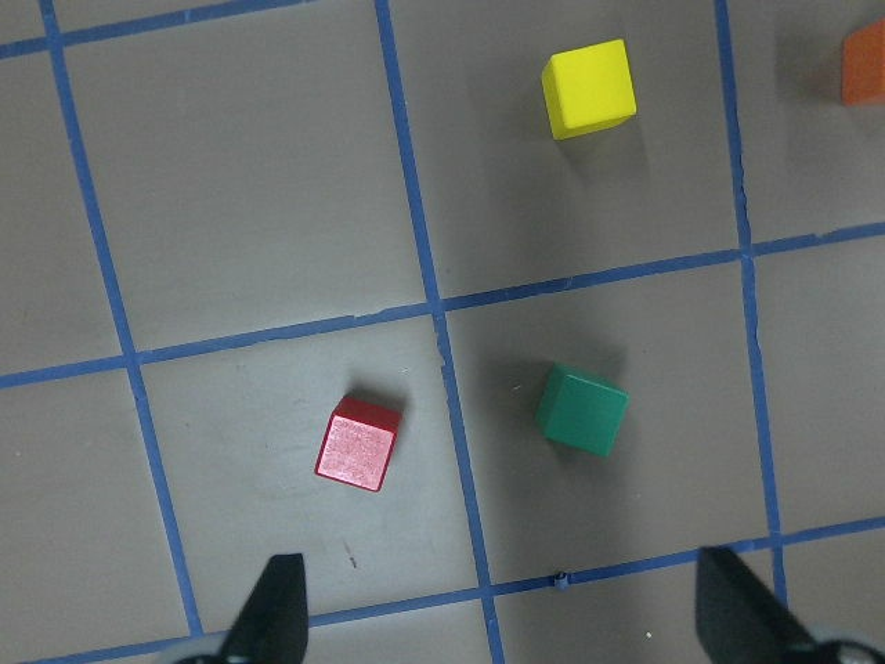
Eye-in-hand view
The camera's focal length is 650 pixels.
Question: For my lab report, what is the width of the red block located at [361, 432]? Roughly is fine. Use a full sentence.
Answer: To grasp the red block located at [361, 432], the gripper must open about 5 centimeters.

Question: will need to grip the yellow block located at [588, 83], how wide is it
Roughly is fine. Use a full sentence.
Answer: Edge to edge, the yellow block located at [588, 83] spans 6 centimeters.

